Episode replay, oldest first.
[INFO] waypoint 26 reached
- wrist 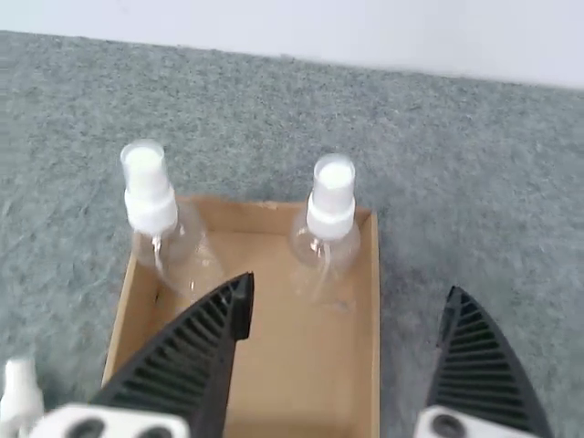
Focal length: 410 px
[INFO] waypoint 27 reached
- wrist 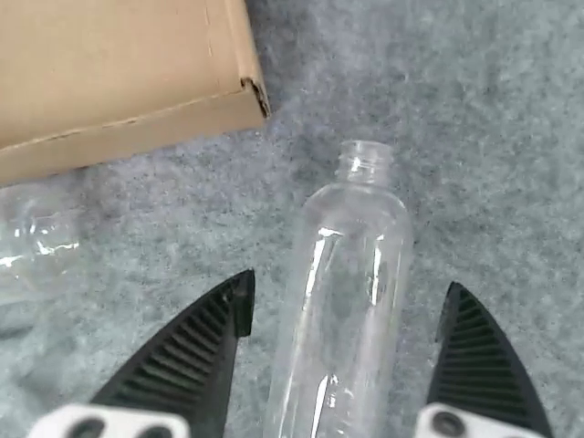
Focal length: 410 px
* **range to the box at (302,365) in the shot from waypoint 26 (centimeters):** 33.7
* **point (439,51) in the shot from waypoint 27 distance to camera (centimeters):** 16.6
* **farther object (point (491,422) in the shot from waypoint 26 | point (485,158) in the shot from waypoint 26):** point (485,158) in the shot from waypoint 26
